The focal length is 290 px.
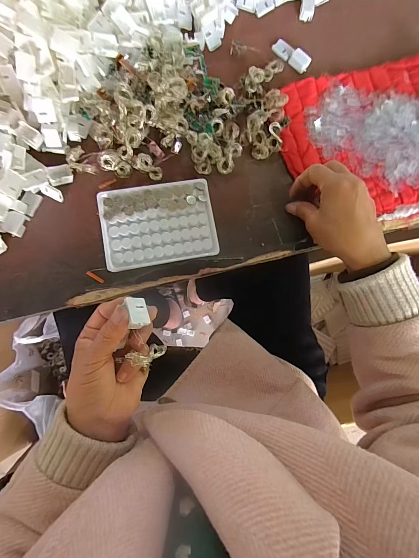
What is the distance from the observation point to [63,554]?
0.194 meters

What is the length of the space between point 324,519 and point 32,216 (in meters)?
0.391

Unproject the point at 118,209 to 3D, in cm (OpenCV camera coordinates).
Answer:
(-10.6, -8.1, 34.2)

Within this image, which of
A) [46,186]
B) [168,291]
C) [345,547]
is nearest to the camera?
[345,547]

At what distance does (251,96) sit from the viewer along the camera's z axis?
0.382 metres

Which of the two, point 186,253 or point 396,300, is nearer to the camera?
point 396,300

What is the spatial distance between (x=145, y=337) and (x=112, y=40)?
346 mm

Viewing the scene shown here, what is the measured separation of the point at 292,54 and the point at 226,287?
19.92 inches

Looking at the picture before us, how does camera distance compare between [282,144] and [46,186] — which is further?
[282,144]

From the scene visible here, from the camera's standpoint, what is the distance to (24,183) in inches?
12.90

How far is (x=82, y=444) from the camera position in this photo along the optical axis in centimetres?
25.4

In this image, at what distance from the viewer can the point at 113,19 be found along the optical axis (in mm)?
346

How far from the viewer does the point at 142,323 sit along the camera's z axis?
0.851 feet

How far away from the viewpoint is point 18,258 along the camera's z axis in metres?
0.341

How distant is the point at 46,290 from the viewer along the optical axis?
338mm

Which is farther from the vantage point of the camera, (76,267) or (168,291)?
(168,291)

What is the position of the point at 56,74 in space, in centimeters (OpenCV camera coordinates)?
(-17.0, -22.7, 32.5)

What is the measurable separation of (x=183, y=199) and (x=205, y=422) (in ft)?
0.792

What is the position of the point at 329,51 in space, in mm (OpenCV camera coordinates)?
(170, -322, 414)

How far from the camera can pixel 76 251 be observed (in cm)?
34.9

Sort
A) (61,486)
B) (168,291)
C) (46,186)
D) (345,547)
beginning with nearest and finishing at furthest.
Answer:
(345,547), (61,486), (46,186), (168,291)

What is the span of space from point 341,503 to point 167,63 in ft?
1.477

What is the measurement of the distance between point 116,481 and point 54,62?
1.381ft
